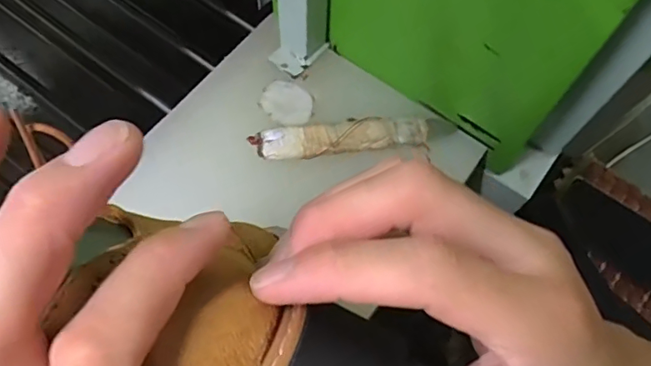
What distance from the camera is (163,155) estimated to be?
0.454 m

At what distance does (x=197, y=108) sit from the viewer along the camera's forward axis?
1.509 feet

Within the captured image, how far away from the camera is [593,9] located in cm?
30.3

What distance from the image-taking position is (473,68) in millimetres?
411

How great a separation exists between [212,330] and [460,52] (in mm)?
323

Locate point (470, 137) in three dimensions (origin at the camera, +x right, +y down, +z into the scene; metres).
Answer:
(0.124, -0.039, 0.458)

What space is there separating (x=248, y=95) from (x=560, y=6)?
10.02 inches

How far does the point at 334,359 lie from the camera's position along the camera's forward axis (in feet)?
0.514

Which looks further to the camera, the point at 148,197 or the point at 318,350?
the point at 148,197

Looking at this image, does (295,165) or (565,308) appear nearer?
(565,308)

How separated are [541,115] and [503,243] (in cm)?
26.2

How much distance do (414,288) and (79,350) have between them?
0.087 metres

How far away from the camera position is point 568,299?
0.163m

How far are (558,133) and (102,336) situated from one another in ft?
1.413

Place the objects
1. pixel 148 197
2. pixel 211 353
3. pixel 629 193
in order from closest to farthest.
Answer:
pixel 211 353 → pixel 148 197 → pixel 629 193

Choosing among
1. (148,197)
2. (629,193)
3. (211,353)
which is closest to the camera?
(211,353)

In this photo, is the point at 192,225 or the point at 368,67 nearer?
the point at 192,225

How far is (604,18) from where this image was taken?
0.991 feet

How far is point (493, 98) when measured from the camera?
41.9 cm

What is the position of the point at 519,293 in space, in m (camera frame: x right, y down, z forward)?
(0.058, 0.033, 0.159)

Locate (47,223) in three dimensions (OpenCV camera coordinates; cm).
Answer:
(-6.3, 0.9, 12.2)

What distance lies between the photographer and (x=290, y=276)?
157 mm

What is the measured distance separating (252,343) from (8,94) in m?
0.800
